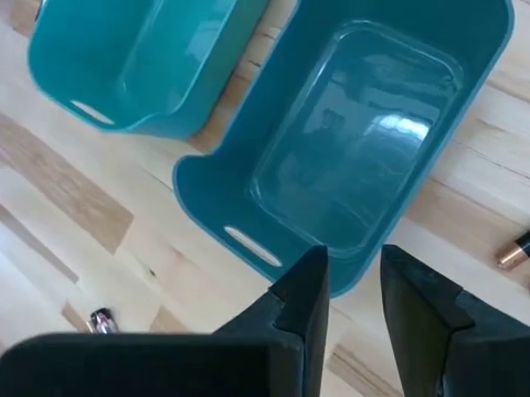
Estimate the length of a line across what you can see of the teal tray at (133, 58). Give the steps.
Physical size ≈ 16.4 cm
Edge pixels: (30, 69), (233, 69)
Size in the image = 233 - 30 = 203 px
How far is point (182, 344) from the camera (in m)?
0.035
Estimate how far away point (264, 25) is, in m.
0.316
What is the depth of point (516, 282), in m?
0.240
